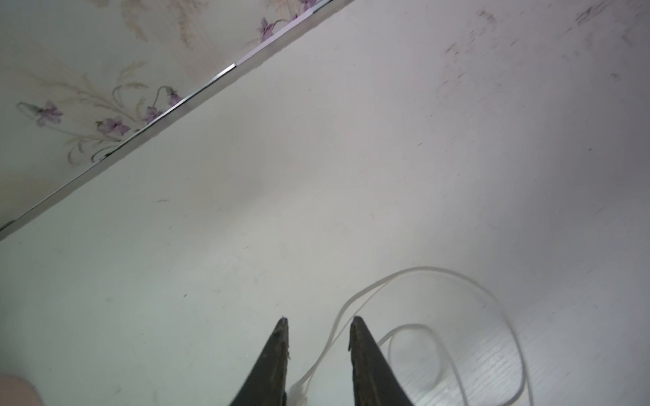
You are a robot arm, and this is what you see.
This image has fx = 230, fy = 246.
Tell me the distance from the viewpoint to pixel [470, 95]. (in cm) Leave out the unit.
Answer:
22.1
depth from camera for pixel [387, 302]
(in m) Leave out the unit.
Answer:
0.199
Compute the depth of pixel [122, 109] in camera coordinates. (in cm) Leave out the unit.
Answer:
22.9
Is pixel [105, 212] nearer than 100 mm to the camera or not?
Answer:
no
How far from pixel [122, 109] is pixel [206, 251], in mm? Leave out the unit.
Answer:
161
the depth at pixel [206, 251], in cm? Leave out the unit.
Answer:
21.4
